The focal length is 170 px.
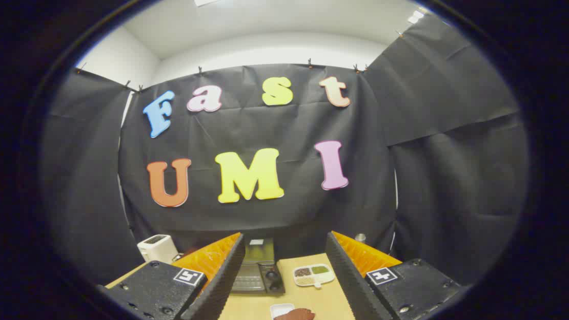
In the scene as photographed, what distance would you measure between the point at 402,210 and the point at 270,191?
0.81 metres

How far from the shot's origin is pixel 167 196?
0.75 meters

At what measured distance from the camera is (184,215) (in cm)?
74.2

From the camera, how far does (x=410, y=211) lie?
2.280ft

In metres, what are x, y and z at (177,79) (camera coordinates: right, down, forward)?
(-0.812, -0.727, 0.895)

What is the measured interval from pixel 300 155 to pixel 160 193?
86.0cm

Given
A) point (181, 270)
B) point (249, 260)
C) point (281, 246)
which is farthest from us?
point (281, 246)

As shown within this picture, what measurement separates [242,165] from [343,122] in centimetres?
65.3

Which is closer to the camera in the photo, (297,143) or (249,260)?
(249,260)

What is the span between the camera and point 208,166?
2.751 ft

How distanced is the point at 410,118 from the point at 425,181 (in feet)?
1.33

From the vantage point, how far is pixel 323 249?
2.565 feet

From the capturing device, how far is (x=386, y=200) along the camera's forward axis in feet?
2.72

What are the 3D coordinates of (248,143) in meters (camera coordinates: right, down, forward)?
(-0.197, -0.106, 0.898)

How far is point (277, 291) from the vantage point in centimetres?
34.4

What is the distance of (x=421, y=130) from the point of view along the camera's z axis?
2.056 feet

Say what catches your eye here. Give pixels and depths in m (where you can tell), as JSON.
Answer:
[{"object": "white toaster", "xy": [158, 248]}, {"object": "toaster oven", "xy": [258, 270], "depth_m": 0.361}, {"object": "white divided dish", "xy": [313, 275], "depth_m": 0.490}]

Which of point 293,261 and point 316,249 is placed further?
point 316,249
